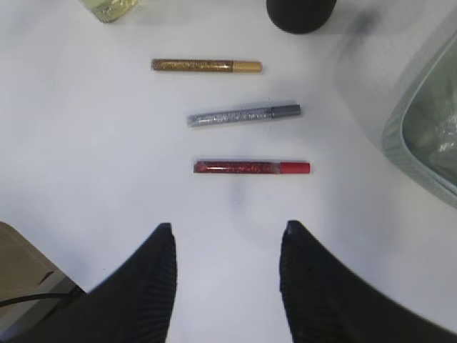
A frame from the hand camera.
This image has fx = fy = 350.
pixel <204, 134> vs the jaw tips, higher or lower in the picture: higher
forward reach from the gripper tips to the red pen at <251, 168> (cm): 25.2
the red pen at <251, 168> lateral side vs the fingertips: right
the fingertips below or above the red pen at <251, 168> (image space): below
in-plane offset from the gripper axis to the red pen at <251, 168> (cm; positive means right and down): (3.2, 9.9)
